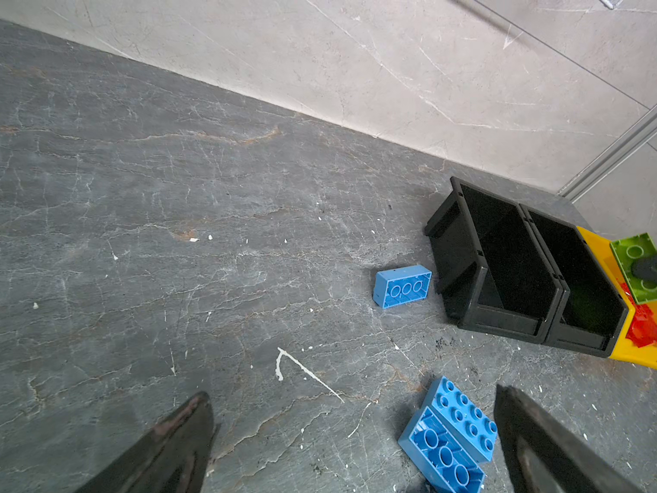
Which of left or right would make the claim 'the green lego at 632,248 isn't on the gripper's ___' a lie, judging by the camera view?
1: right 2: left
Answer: 1
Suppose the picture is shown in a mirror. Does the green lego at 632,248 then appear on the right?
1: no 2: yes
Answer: 1
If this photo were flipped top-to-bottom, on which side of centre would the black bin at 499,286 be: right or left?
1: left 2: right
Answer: 2
